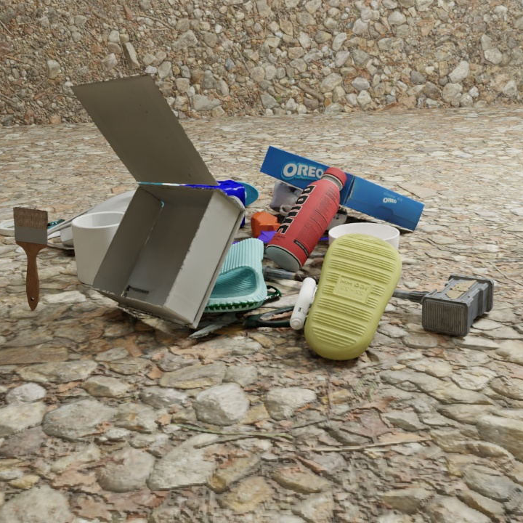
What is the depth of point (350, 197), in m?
1.169
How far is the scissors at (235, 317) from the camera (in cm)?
82.7
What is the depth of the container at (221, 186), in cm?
124.4
